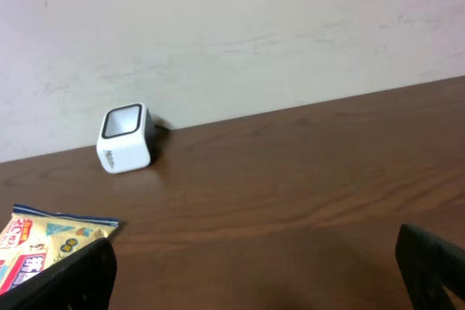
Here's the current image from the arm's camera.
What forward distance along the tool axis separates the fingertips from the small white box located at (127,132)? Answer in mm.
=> 378
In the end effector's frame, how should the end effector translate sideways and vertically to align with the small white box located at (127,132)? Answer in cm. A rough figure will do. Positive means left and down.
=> (21, 9)
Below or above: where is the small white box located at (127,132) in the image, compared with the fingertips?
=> above
